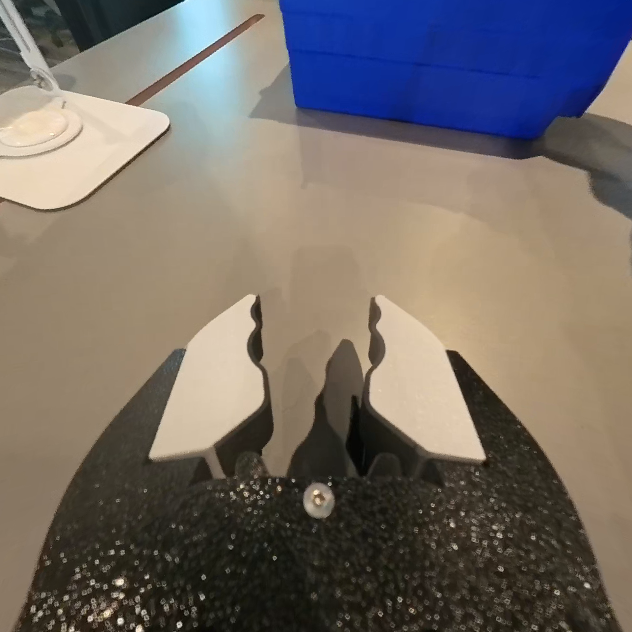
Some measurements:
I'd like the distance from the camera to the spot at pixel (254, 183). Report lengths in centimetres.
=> roughly 24.8 centimetres
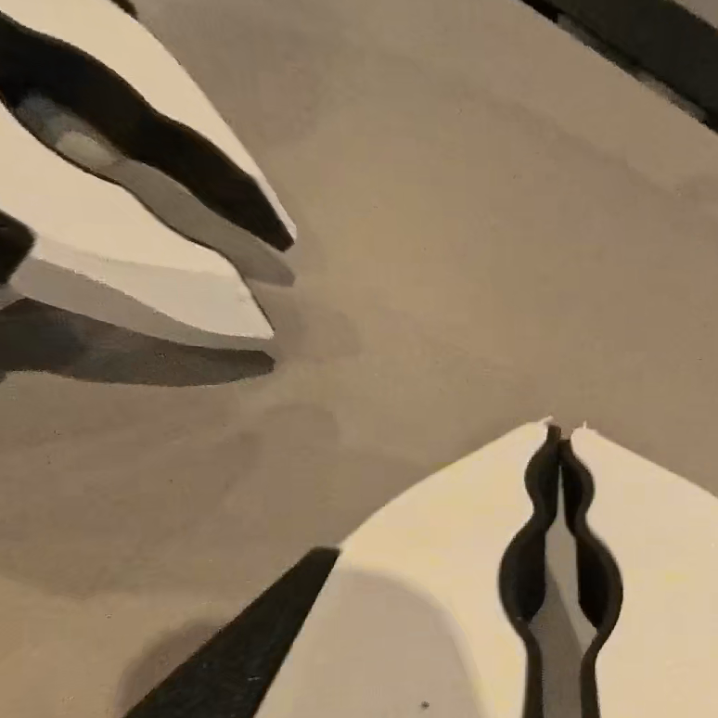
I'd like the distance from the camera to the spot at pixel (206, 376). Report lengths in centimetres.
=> roughly 22.0 centimetres
